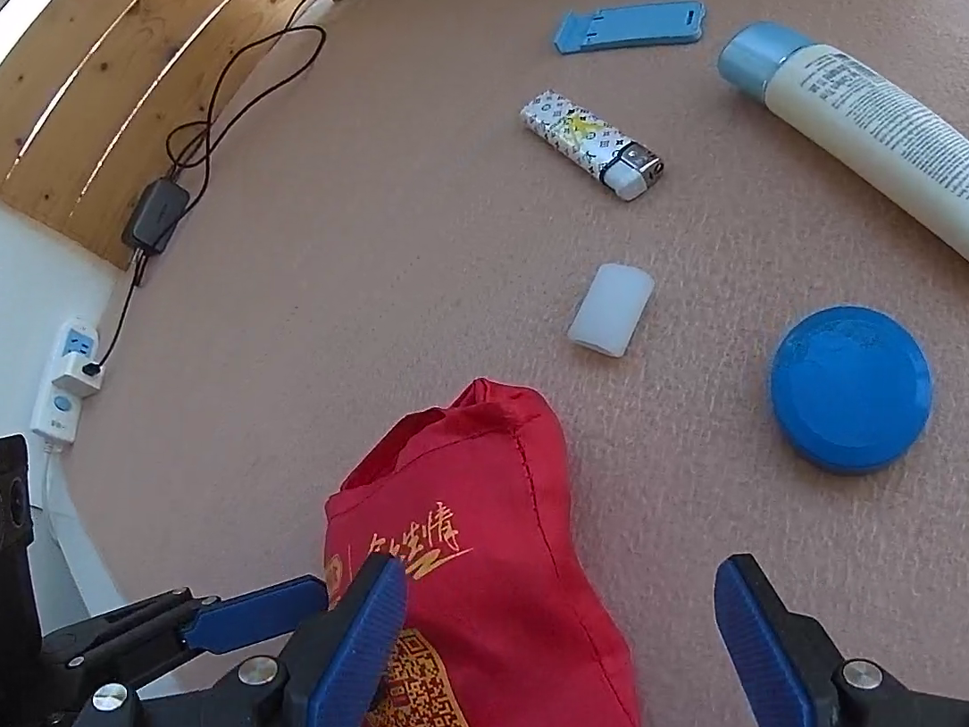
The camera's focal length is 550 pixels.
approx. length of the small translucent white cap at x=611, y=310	1.3 in.
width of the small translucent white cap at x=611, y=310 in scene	0.8 in.
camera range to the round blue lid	5.5 in.
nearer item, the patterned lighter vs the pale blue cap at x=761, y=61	The pale blue cap.
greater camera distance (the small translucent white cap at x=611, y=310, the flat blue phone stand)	The flat blue phone stand.
